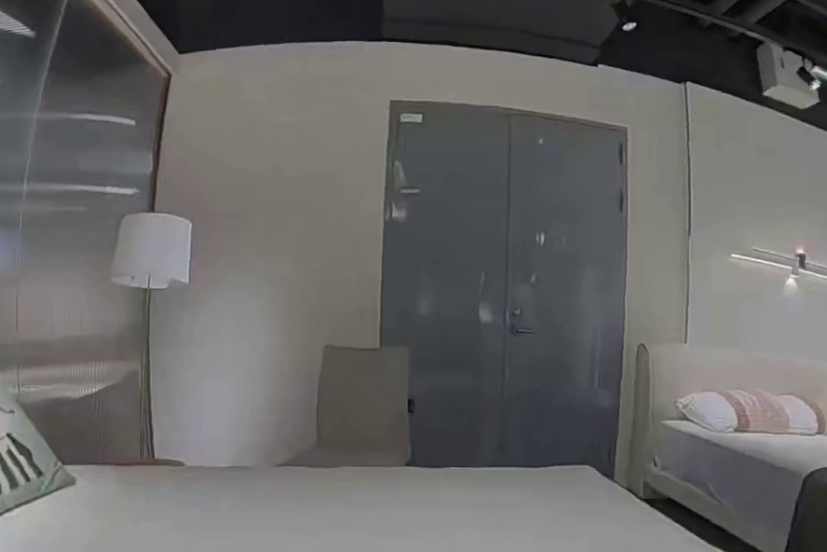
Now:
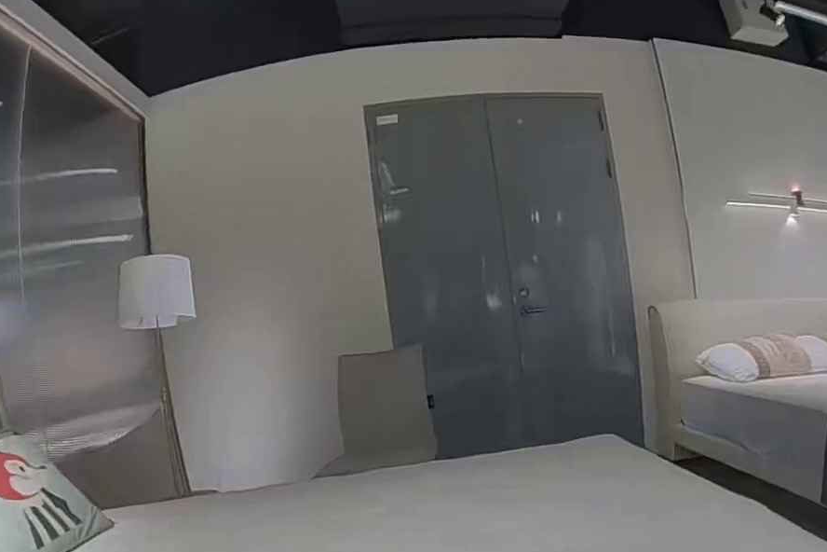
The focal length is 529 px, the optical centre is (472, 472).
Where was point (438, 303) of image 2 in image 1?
[431, 308]
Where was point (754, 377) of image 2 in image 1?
[732, 429]
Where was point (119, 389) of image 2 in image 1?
[99, 343]
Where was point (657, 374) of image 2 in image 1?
[637, 412]
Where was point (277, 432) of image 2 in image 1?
[251, 412]
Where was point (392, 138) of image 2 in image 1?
[412, 137]
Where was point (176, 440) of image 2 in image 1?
[148, 405]
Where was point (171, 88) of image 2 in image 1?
[203, 49]
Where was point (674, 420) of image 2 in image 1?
[647, 460]
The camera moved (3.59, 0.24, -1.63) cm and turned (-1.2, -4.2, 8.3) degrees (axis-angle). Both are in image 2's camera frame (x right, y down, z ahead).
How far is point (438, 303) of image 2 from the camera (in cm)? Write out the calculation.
In image 1: (431, 308)
Lens distortion: small
Without the rotation = (431, 308) rotated by (1.2, 4.2, -8.3) degrees = (446, 301)
Shift in x = 446 − 438 = 8 px, too small to triangulate
Depth by eye ≈ 289.4 cm
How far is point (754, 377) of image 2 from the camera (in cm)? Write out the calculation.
In image 1: (732, 429)
Lens distortion: too large to triangulate
Depth by eye ≈ 249.0 cm
